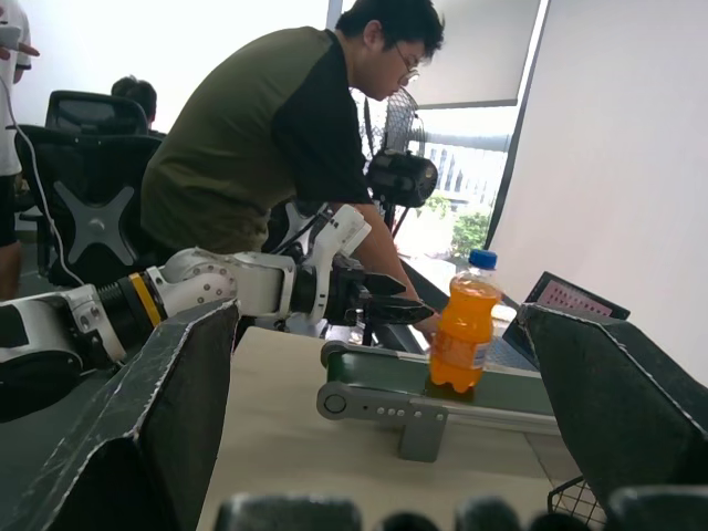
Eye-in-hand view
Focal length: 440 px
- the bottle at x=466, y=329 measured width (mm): 51
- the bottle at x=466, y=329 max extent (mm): 148
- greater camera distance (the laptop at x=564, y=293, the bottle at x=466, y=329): laptop
